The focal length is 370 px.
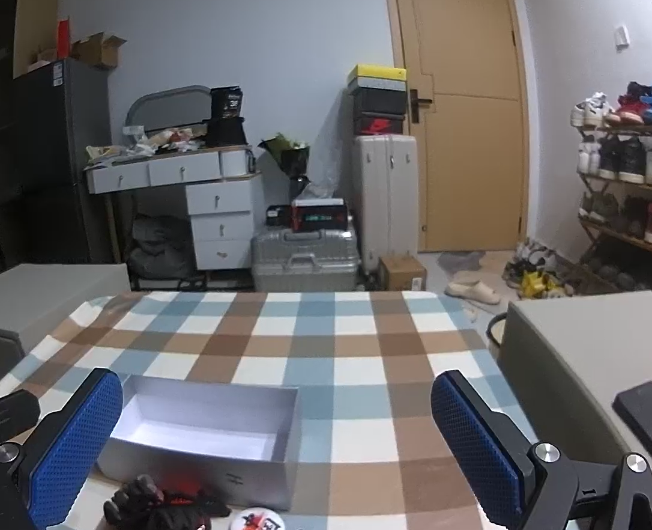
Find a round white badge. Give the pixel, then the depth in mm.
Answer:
(255, 527), 232 mm

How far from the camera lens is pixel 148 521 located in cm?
20.9

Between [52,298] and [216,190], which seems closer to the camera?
[52,298]

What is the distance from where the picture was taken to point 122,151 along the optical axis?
1.783m

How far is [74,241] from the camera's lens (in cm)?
181.2

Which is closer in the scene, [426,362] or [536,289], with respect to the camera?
[426,362]

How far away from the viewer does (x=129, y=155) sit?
1.725 m

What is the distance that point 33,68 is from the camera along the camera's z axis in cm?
150.2

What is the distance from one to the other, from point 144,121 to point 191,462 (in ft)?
7.513

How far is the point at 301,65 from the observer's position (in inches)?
78.35

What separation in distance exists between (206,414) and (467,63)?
7.882ft

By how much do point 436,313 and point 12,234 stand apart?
8.636 feet

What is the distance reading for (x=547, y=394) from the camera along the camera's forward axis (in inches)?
14.53

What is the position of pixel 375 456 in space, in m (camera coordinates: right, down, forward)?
(0.051, 0.181, 0.317)

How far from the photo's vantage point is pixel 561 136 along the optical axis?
5.980 feet

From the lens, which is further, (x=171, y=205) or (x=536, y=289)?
(x=171, y=205)

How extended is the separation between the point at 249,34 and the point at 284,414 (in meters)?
2.253

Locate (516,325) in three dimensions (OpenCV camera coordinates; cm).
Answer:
(28.1, 8.8, 48.7)
